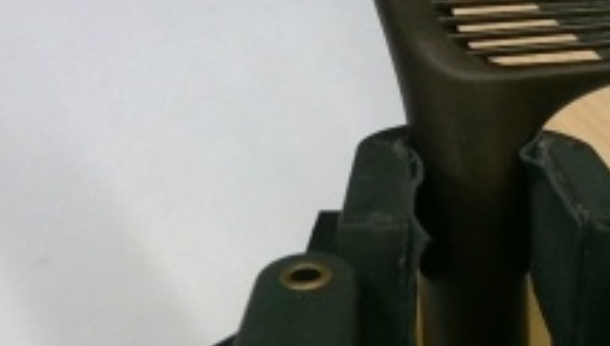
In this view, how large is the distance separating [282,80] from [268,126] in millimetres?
32

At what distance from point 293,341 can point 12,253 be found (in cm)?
23.7

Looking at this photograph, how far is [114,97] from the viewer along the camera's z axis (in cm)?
32.1

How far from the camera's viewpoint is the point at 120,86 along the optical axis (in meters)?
0.326

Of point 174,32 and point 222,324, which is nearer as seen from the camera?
point 222,324

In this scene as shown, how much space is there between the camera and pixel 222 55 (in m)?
0.340

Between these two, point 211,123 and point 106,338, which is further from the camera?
point 211,123

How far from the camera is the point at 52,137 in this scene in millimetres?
306

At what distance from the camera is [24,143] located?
1.000 ft

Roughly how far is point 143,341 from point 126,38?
0.566ft

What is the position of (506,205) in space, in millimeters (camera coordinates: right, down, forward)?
(32, 5, 95)

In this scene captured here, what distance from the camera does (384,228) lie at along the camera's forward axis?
76mm

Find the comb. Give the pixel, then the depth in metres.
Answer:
(486, 18), 0.092 metres

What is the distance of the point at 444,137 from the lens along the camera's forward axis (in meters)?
0.094

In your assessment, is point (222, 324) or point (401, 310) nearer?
point (401, 310)

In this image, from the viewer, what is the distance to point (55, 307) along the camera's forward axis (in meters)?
0.256

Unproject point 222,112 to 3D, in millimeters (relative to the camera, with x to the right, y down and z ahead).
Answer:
(-39, -30, 315)
